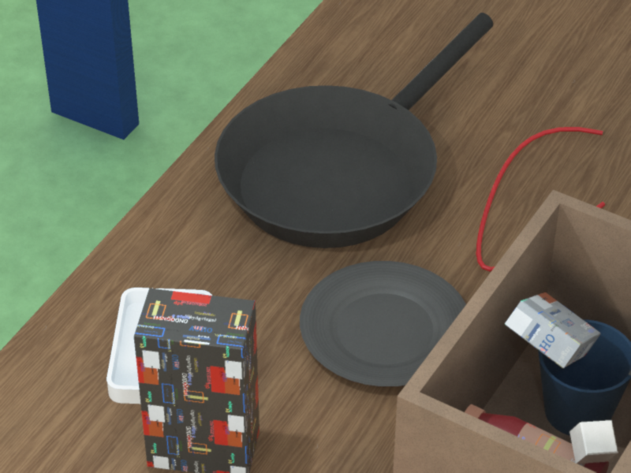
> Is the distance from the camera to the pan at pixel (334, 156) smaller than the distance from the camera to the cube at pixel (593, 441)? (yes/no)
No
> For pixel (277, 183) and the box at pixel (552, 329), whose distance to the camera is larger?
Pixel (277, 183)
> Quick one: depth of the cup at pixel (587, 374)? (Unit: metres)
1.64 m
